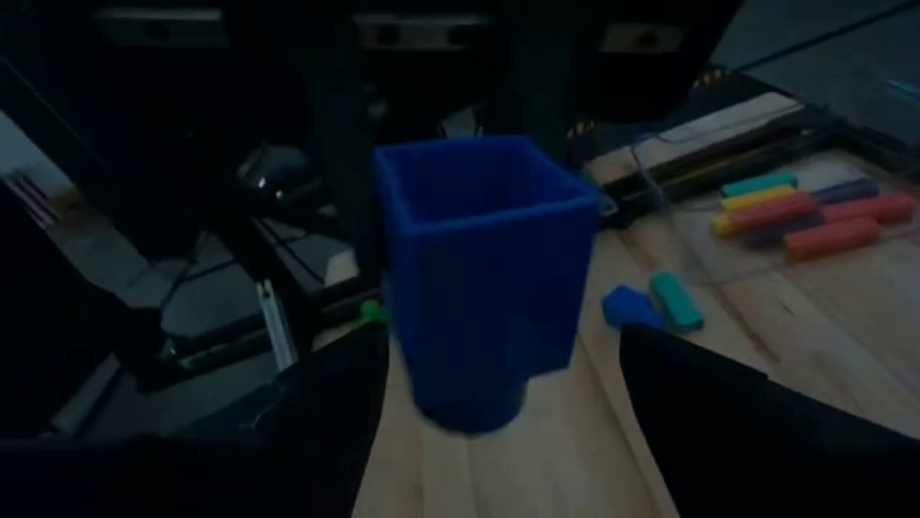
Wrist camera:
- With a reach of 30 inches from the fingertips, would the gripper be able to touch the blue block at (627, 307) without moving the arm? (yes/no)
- yes
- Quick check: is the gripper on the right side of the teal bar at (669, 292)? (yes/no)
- no
